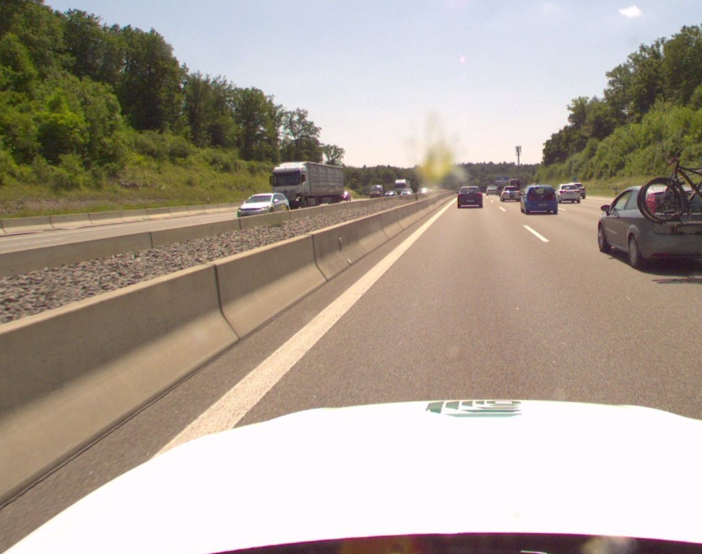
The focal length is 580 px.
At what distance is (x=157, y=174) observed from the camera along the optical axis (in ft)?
227

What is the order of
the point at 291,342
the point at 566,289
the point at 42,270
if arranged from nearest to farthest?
the point at 291,342 → the point at 42,270 → the point at 566,289

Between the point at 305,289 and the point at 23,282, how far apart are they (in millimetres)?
3192

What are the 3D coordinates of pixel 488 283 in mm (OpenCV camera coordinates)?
(2101, 120, 8658)

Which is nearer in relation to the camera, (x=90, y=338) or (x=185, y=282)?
(x=90, y=338)

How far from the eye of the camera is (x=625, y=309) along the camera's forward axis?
21.5 ft

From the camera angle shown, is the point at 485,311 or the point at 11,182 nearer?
the point at 485,311

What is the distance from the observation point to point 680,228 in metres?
7.83

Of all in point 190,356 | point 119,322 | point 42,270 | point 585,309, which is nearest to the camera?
point 119,322

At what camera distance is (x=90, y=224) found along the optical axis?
4115 cm

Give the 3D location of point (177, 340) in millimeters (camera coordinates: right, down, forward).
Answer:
(-1359, 479, 5354)

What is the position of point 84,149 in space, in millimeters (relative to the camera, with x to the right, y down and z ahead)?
(-22498, -11270, 55008)

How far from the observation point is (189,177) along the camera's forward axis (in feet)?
233

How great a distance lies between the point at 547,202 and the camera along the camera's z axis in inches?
1024

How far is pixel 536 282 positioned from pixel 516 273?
84 cm

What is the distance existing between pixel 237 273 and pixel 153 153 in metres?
71.0

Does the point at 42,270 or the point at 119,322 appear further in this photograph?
the point at 42,270

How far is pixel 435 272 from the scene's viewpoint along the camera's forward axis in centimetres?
1011

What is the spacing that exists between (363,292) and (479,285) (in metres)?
1.71

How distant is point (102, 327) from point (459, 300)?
4417 mm

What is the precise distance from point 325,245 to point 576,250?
5.79 metres

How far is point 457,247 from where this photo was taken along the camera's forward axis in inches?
558

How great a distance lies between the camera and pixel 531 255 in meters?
11.7
